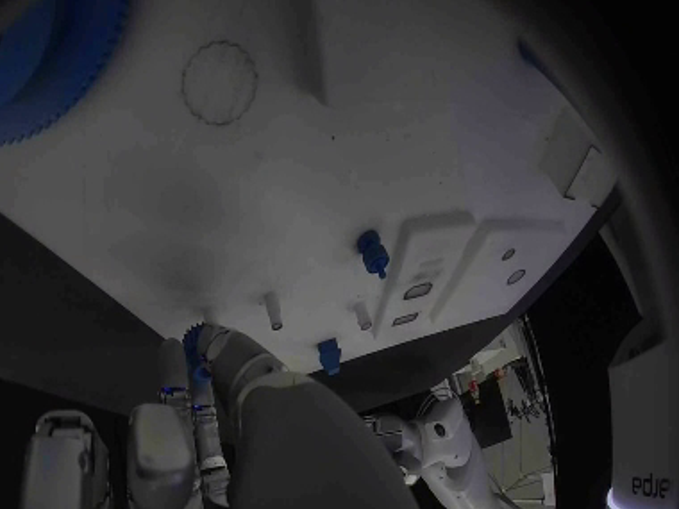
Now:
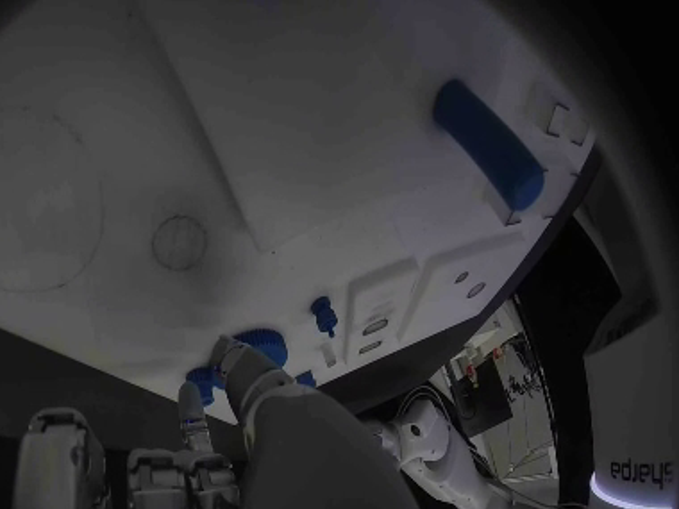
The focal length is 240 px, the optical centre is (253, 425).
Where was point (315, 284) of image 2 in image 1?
[367, 210]
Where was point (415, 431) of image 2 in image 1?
[439, 430]
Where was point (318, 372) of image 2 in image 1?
[345, 341]
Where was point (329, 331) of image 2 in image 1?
[380, 272]
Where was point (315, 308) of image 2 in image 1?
[361, 243]
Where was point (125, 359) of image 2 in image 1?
[119, 263]
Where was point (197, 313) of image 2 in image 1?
[223, 204]
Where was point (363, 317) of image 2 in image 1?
[409, 272]
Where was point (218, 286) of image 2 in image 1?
[258, 168]
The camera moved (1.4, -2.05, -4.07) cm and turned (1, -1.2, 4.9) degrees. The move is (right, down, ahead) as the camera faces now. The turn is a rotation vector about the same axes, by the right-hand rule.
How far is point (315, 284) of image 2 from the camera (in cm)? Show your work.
In image 1: (367, 210)
Lens distortion: too large to triangulate
Estimated depth ≈ 13.3 cm
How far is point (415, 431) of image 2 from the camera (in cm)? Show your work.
In image 1: (439, 430)
Lens distortion: too large to triangulate
Estimated depth ≈ 32.2 cm
